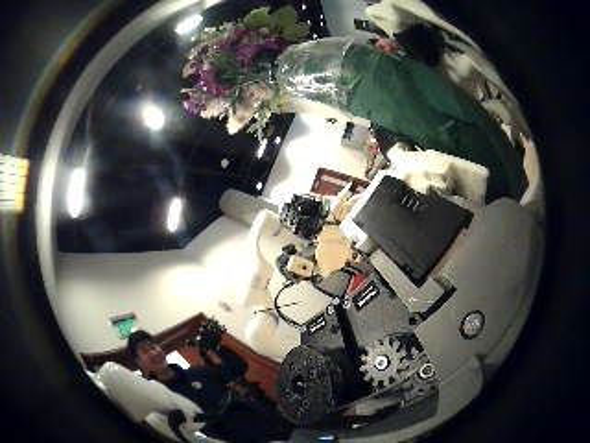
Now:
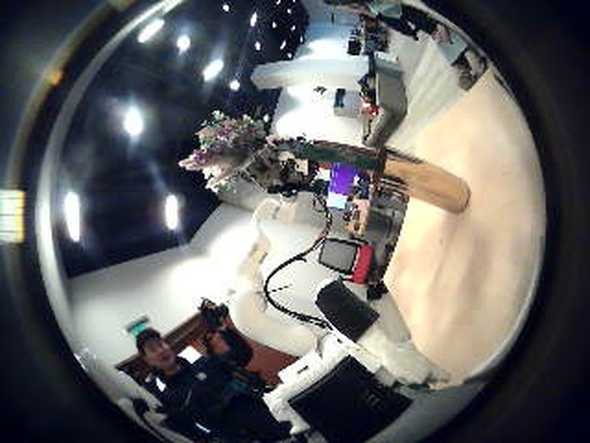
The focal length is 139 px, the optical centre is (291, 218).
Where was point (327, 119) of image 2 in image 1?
[333, 147]
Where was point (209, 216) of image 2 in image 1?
[208, 226]
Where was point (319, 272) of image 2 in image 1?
[313, 294]
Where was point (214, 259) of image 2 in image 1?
[209, 269]
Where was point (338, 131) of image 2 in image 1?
[343, 161]
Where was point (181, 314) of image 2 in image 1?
[170, 318]
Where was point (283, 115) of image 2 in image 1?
[293, 139]
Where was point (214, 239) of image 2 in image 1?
[211, 248]
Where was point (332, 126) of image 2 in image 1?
[338, 155]
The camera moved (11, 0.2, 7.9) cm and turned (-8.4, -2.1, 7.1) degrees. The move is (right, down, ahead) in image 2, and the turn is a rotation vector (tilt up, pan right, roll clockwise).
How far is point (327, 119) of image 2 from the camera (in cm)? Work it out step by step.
Same point in image 1: (333, 147)
Lens distortion: too large to triangulate
Depth ≈ 354.3 cm
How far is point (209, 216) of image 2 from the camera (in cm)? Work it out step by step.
Same point in image 1: (208, 226)
Lens distortion: too large to triangulate
Depth ≈ 311.0 cm
